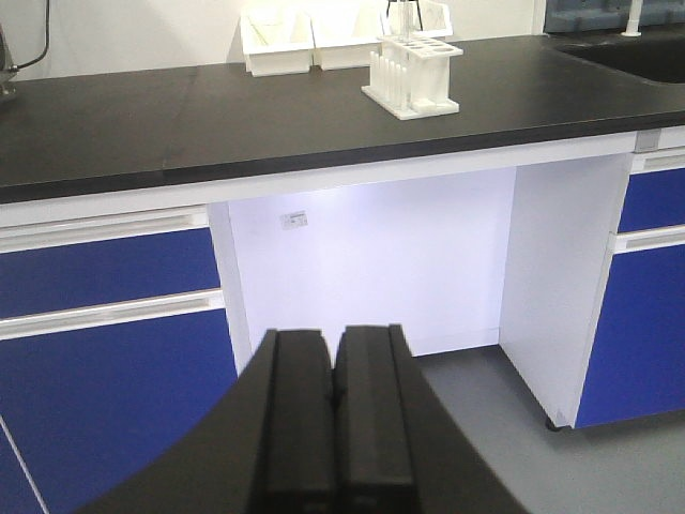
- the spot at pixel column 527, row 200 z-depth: 118 centimetres.
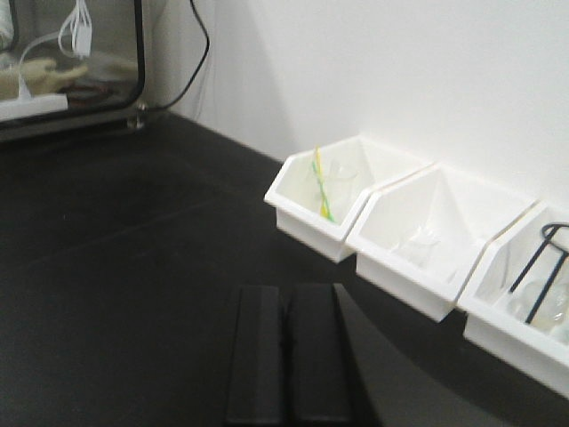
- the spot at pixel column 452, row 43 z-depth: 67 centimetres.
